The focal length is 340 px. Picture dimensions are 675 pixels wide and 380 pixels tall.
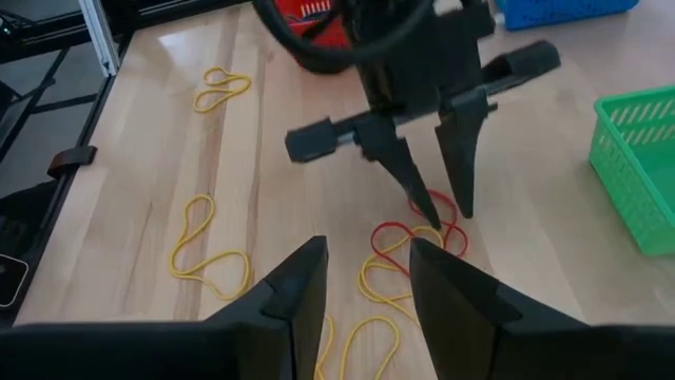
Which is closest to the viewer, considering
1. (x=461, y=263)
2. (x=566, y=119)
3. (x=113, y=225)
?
(x=461, y=263)

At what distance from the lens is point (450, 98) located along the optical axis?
21.4 centimetres

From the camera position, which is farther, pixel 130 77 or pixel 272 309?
pixel 130 77

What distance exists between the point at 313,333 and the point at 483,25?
18.0 cm

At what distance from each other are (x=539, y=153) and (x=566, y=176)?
2.9 cm

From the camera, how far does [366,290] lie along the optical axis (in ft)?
0.86

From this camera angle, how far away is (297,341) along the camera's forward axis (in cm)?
6.2

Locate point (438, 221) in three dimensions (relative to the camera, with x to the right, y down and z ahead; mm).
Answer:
(71, 21, 243)

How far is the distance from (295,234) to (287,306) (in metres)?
0.24

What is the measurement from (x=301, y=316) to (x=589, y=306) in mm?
245

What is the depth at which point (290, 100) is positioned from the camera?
15.36 inches

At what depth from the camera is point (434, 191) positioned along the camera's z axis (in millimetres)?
295

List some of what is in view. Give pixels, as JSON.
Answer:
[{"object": "thin red rubber band", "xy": [406, 234]}]

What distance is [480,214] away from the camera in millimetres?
275

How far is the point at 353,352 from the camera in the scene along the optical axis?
0.24m

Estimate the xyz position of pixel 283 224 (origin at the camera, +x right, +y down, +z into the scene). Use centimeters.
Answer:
(-5.0, 2.9, 30.7)

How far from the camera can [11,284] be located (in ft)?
1.02

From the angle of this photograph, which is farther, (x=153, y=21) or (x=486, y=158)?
(x=153, y=21)
